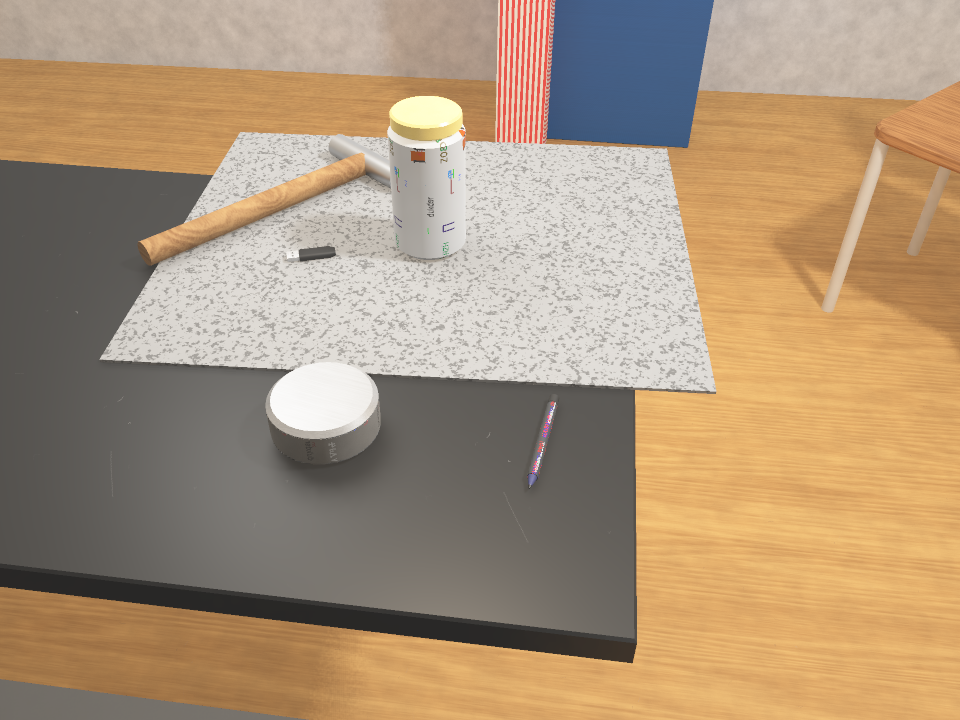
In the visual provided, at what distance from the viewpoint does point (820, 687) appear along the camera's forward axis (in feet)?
4.356

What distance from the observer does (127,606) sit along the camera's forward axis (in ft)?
4.679

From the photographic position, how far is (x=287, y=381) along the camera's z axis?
673 mm

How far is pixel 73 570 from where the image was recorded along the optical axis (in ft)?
1.904

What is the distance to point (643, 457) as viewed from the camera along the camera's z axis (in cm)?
168.9

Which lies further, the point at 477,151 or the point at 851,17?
the point at 851,17

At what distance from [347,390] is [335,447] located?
0.048m

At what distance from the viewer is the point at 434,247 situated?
0.842 meters

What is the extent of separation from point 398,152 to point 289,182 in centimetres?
18.5

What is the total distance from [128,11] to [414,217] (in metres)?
2.701

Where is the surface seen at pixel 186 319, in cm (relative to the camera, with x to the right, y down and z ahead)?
(-26.3, -3.6, 78.3)

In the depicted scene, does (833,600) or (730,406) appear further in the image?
(730,406)

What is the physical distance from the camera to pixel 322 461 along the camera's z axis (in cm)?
64.7

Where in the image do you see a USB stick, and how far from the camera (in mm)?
(311, 254), 852 mm

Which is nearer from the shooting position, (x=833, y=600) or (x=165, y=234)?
(x=165, y=234)

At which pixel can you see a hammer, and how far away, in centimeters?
(270, 200), 90.3 centimeters

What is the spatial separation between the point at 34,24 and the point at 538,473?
3187mm

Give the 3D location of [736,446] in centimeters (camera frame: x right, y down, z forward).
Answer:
(50.3, 17.0, 171.3)

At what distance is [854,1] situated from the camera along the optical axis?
2.776 meters
